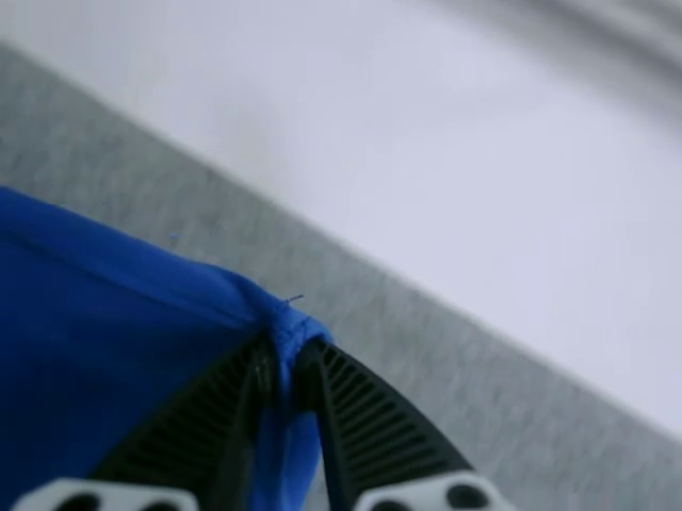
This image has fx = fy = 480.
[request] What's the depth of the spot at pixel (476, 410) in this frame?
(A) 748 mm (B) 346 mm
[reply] B
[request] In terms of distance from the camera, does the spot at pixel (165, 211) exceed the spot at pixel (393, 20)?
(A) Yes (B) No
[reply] A
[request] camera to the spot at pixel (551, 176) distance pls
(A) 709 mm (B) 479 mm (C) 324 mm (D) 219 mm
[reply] C
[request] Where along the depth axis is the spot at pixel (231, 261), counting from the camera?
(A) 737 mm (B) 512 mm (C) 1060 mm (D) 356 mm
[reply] D
